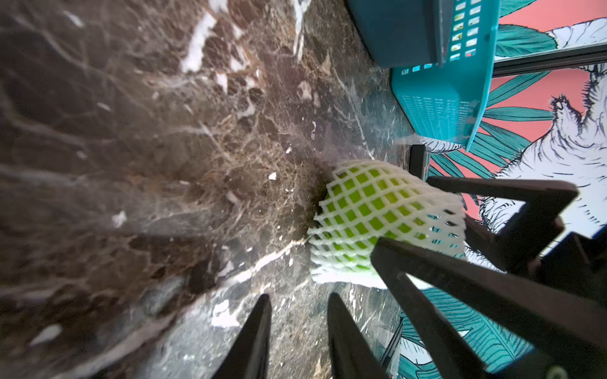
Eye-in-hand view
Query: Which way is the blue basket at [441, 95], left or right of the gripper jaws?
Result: Right!
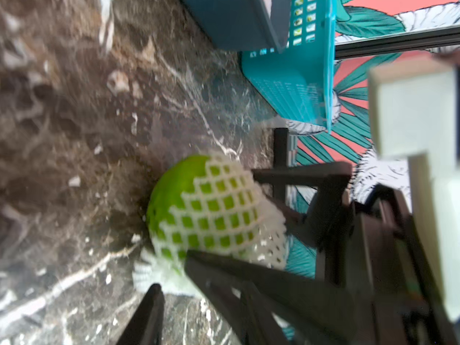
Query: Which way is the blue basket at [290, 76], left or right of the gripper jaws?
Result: Right!
